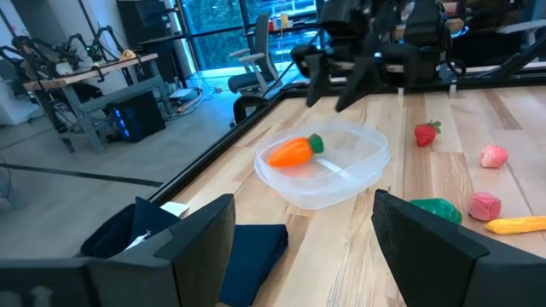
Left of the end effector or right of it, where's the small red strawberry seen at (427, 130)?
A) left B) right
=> B
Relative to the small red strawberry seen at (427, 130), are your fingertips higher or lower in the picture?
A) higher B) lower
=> B
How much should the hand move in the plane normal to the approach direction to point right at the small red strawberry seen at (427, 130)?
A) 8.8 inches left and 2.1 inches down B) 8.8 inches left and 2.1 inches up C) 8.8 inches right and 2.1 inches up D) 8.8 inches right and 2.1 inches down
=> D
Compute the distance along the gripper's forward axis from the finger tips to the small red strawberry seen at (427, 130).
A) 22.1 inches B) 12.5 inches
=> B
